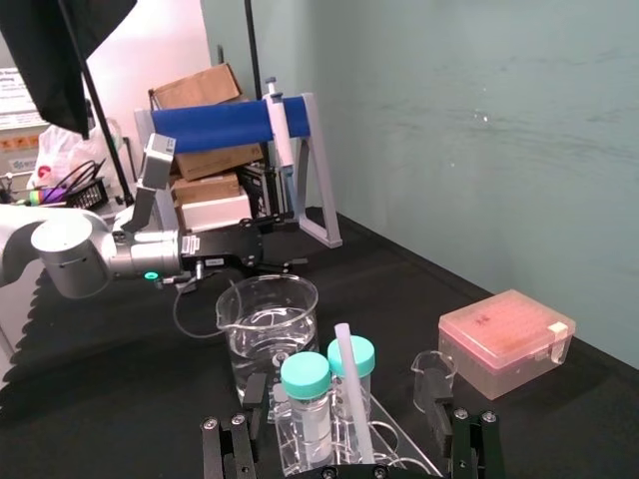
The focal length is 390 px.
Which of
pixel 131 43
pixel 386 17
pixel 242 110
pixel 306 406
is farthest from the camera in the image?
pixel 131 43

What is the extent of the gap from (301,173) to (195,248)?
0.388 meters

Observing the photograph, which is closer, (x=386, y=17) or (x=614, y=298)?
(x=614, y=298)

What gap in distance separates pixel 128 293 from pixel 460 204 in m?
0.748

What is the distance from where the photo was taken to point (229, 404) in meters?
0.409

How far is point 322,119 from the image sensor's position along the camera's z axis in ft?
4.734

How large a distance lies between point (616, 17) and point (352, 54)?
0.729 meters

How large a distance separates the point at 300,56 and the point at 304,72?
0.062 metres

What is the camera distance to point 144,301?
2.015ft

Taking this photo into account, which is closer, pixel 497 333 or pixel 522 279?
pixel 497 333

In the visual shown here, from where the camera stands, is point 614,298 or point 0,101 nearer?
point 614,298

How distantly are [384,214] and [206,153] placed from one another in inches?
42.58

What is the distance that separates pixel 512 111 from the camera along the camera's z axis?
0.772 m

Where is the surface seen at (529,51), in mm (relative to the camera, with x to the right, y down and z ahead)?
(377, -356, 712)

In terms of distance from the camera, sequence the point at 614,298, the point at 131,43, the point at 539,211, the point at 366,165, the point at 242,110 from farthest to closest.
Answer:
1. the point at 131,43
2. the point at 366,165
3. the point at 539,211
4. the point at 614,298
5. the point at 242,110

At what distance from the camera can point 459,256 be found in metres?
1.008

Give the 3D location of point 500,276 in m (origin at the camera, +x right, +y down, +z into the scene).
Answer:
(0.411, 0.072, 0.908)

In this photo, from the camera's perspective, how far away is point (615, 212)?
25.76 inches

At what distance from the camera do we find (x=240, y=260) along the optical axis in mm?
473

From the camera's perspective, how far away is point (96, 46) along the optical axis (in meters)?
1.114

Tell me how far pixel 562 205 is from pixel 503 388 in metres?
0.484

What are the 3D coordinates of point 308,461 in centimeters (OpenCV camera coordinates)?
(-1.2, 16.3, 29.5)

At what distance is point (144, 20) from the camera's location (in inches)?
91.70
